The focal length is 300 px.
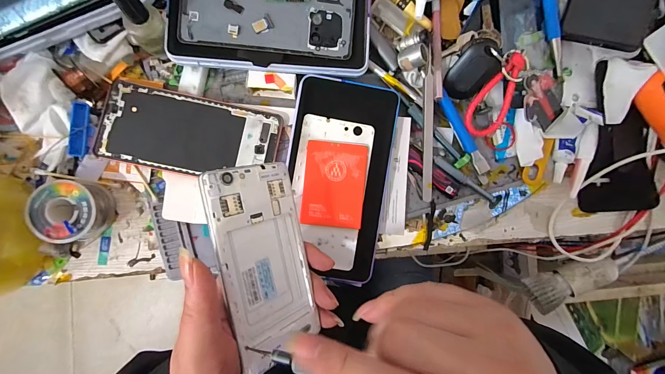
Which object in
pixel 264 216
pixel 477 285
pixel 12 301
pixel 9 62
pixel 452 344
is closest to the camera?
pixel 452 344

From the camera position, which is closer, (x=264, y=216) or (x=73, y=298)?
(x=264, y=216)

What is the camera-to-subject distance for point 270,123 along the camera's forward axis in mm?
290

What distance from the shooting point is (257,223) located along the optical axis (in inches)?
8.54

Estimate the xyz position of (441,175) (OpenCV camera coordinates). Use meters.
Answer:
(0.113, -0.011, 0.309)

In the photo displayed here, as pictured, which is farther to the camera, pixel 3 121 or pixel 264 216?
pixel 3 121

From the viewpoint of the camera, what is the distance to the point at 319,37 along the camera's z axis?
28.6 centimetres

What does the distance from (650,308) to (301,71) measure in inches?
39.46

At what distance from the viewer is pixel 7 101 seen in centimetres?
27.0

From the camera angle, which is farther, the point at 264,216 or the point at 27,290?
the point at 27,290

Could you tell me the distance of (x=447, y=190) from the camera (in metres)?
0.31

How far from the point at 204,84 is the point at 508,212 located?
0.35 m

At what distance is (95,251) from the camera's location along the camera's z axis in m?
0.29

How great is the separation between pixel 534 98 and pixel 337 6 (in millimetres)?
218

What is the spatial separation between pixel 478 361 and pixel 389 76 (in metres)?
0.27

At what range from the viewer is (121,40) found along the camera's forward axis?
0.931 ft

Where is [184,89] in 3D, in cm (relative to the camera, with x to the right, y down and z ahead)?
(-14.3, -9.4, 28.9)

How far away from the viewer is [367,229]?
0.29m

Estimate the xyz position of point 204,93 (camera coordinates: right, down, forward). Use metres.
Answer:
(-0.129, -0.094, 0.301)

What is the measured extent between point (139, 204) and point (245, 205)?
153 mm

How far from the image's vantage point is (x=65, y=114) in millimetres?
281

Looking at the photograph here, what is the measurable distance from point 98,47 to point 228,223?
0.23 m

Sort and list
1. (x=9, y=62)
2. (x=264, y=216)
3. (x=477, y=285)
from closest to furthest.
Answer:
(x=264, y=216)
(x=9, y=62)
(x=477, y=285)
